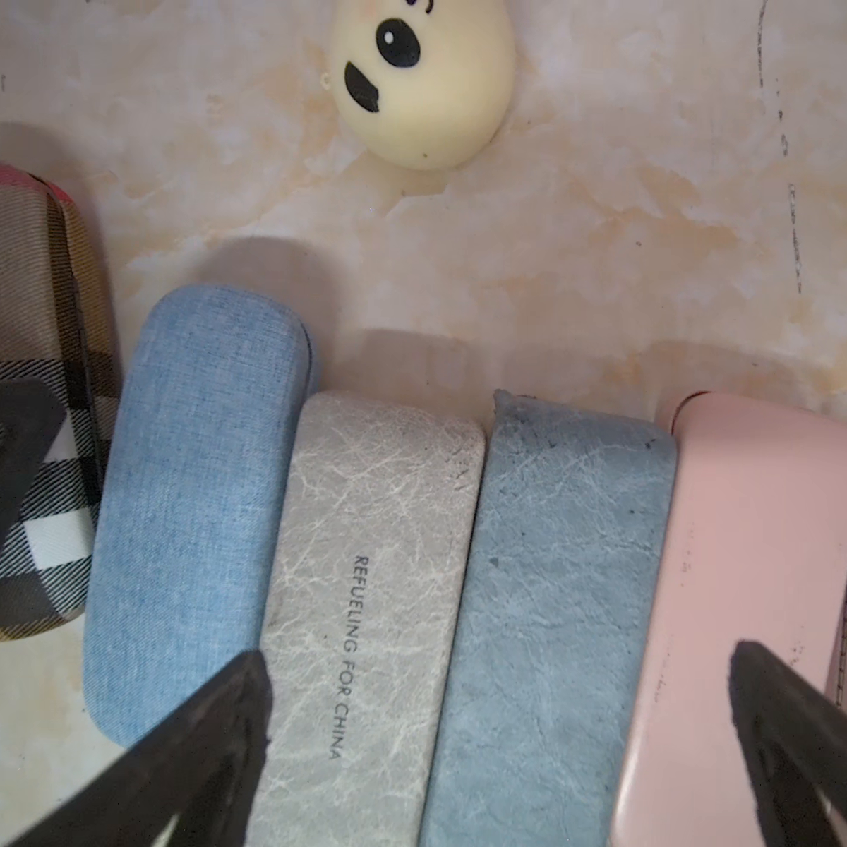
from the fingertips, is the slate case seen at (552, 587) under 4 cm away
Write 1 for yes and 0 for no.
0
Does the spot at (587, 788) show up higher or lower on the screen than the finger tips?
lower
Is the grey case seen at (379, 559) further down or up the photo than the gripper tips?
up
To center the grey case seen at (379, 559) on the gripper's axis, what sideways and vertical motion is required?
4.1 cm left, 2.9 cm down
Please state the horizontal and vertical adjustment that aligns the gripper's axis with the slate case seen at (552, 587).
2.0 cm right, 3.7 cm down
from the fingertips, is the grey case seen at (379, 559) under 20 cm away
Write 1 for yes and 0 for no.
1
